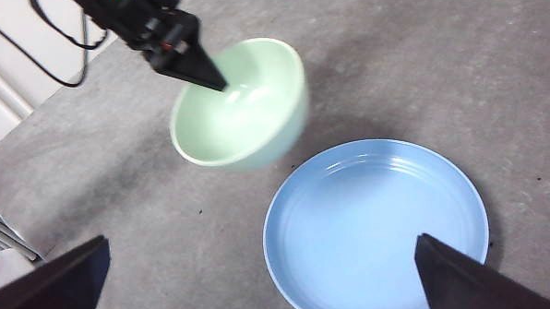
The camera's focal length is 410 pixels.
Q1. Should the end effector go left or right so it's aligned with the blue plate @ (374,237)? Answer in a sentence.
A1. From the hand's current position, the blue plate @ (374,237) is to the right.

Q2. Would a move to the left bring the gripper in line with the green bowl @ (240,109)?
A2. Yes.

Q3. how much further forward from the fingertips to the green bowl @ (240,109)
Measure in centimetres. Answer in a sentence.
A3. Measured along the approach axis, the fingertips are short of the green bowl @ (240,109) by 34 centimetres.

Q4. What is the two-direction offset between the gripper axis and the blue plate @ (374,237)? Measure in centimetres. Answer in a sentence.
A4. It's 11 centimetres to the right and 15 centimetres down in the gripper's frame.

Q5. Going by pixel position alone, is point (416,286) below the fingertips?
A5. Yes.

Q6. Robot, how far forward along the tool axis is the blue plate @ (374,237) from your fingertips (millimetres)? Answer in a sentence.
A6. The blue plate @ (374,237) lies ahead of the gripper tips, along the gripper axis, by 233 millimetres.

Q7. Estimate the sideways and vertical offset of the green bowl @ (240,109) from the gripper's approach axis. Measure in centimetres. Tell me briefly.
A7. Shift 2 centimetres to the left and 5 centimetres down.

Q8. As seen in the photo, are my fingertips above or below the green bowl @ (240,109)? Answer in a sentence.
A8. In the photo, the fingertips are below the green bowl @ (240,109).

